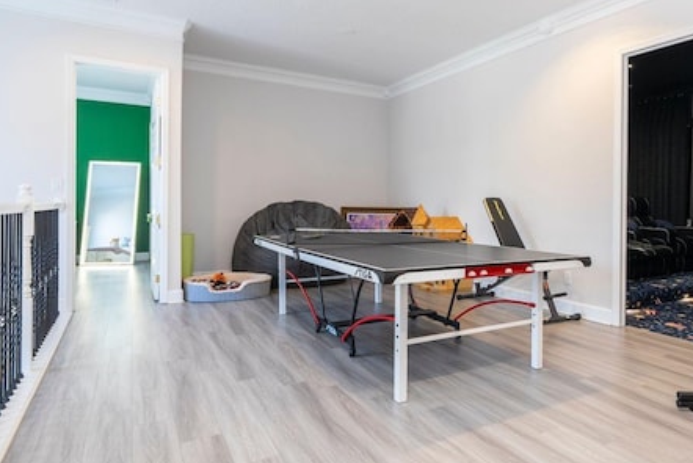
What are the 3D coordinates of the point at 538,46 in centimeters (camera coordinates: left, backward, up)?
(-206, -445, 199)

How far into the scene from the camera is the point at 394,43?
5225 millimetres

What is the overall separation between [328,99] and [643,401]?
5930mm

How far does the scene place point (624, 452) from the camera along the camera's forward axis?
189 cm

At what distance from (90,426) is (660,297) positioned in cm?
519

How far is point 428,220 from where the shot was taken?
6.00 meters

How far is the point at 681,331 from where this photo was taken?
3.55 meters

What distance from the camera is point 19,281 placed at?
296cm

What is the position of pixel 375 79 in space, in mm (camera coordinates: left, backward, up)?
(-481, -6887, 2412)

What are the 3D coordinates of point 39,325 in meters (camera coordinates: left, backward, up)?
(2.19, -3.57, -0.67)

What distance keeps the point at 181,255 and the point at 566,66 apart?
4680 mm

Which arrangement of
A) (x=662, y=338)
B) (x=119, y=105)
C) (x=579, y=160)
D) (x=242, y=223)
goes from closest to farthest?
(x=662, y=338) → (x=579, y=160) → (x=242, y=223) → (x=119, y=105)

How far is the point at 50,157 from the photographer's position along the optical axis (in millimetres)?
4622

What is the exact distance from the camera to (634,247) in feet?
16.8

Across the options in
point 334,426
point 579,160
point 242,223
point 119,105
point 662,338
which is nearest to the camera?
point 334,426

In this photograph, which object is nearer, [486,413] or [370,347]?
[486,413]

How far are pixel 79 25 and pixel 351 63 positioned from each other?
3098 mm

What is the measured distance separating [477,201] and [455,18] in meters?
2.23

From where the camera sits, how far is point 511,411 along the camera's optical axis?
233cm

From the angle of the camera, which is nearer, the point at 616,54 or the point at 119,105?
the point at 616,54

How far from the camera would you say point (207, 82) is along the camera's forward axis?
20.6ft

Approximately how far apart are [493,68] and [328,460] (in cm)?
471

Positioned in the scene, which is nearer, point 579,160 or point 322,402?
point 322,402
